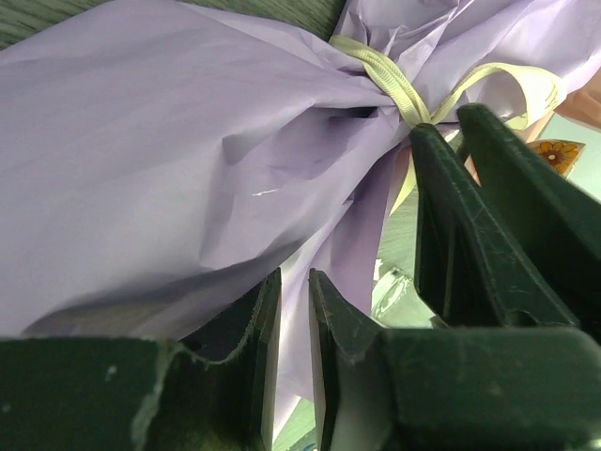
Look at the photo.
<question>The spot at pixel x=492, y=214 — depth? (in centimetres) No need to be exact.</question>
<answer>approx. 12 centimetres</answer>
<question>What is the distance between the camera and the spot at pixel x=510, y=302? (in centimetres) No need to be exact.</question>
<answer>approx. 11 centimetres</answer>
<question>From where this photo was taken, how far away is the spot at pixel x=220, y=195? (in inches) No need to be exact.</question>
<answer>approx. 4 inches</answer>
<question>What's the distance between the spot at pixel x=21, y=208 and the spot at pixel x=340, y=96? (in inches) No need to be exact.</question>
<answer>approx. 4 inches</answer>
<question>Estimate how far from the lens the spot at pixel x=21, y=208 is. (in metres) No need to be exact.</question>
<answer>approx. 0.08 metres</answer>
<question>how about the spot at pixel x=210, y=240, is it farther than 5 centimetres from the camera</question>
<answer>yes</answer>
